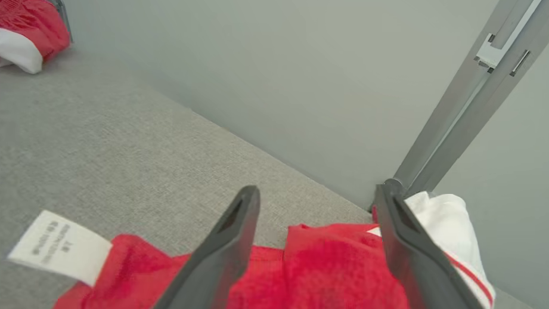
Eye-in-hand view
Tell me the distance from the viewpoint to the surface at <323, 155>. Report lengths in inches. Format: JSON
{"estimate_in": 22.2}
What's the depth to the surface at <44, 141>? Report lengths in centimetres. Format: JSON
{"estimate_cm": 26.2}
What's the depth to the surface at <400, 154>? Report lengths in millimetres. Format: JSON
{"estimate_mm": 485}
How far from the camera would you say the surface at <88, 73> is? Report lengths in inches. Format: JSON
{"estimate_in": 14.6}
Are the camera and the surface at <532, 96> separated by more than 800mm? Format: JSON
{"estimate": false}
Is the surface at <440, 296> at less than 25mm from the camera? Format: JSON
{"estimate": false}
